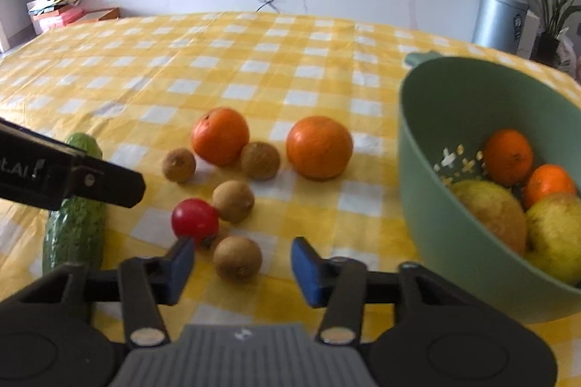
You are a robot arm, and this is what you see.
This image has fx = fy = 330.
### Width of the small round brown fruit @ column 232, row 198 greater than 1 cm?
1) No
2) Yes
2)

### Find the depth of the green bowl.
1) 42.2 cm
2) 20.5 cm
2)

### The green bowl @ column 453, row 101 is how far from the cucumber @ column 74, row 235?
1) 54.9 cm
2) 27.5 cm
2)

